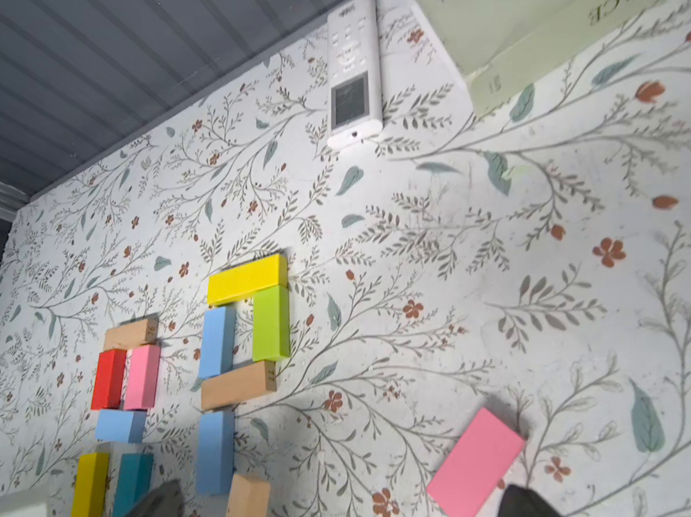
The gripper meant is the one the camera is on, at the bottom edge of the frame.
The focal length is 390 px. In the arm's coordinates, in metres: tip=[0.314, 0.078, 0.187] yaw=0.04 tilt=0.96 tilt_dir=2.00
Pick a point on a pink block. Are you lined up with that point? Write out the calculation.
Pink block: at (489, 446)
Spot straight below the gripper: (484, 482)
Gap right in the image: about 0.005 m
Gap up in the image: about 0.018 m
Image right, in the arm's axes = (cos(yaw), sin(yaw)) = (cos(0.04), sin(0.04)) = (0.999, 0.040)
Image up, in the arm's axes = (-sin(yaw), cos(yaw)) = (-0.040, 0.999)
Move = gap right * image right + gap up * image up = 0.005 * (0.999, 0.040) + 0.018 * (-0.040, 0.999) = (0.004, 0.018) m
Goal = tip + move = (0.314, 0.078) + (0.004, 0.018) = (0.318, 0.096) m
Distance to move = sqrt(0.004^2 + 0.018^2) = 0.018 m
Lined up (within 0.02 m)? 0.018 < 0.02, so yes
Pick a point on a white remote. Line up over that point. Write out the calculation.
White remote: at (353, 23)
Spot straight below the gripper: (484, 482)
Gap right in the image: about -0.075 m
Gap up in the image: about 0.390 m
Image right, in the arm's axes = (cos(yaw), sin(yaw)) = (cos(0.04), sin(0.04)) = (0.999, 0.040)
Image up, in the arm's axes = (-sin(yaw), cos(yaw)) = (-0.040, 0.999)
Move = gap right * image right + gap up * image up = -0.075 * (0.999, 0.040) + 0.390 * (-0.040, 0.999) = (-0.091, 0.387) m
Goal = tip + move = (0.314, 0.078) + (-0.091, 0.387) = (0.223, 0.465) m
Distance to move = sqrt((-0.091)^2 + 0.387^2) = 0.398 m
Already lined up (within 0.02 m)? 0.398 >= 0.02, so no
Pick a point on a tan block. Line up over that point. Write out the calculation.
Tan block: at (240, 385)
Spot straight below the gripper: (484, 482)
Gap right in the image: about -0.196 m
Gap up in the image: about 0.066 m
Image right, in the arm's axes = (cos(yaw), sin(yaw)) = (cos(0.04), sin(0.04)) = (0.999, 0.040)
Image up, in the arm's axes = (-sin(yaw), cos(yaw)) = (-0.040, 0.999)
Move = gap right * image right + gap up * image up = -0.196 * (0.999, 0.040) + 0.066 * (-0.040, 0.999) = (-0.198, 0.058) m
Goal = tip + move = (0.314, 0.078) + (-0.198, 0.058) = (0.116, 0.136) m
Distance to move = sqrt((-0.198)^2 + 0.058^2) = 0.206 m
Already lined up (within 0.02 m)? 0.206 >= 0.02, so no
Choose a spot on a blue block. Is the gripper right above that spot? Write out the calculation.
Blue block: at (216, 424)
Spot straight below the gripper: (484, 482)
Gap right in the image: about -0.219 m
Gap up in the image: about 0.037 m
Image right, in the arm's axes = (cos(yaw), sin(yaw)) = (cos(0.04), sin(0.04)) = (0.999, 0.040)
Image up, in the arm's axes = (-sin(yaw), cos(yaw)) = (-0.040, 0.999)
Move = gap right * image right + gap up * image up = -0.219 * (0.999, 0.040) + 0.037 * (-0.040, 0.999) = (-0.220, 0.028) m
Goal = tip + move = (0.314, 0.078) + (-0.220, 0.028) = (0.094, 0.106) m
Distance to move = sqrt((-0.220)^2 + 0.028^2) = 0.222 m
Lined up (within 0.02 m)? 0.222 >= 0.02, so no
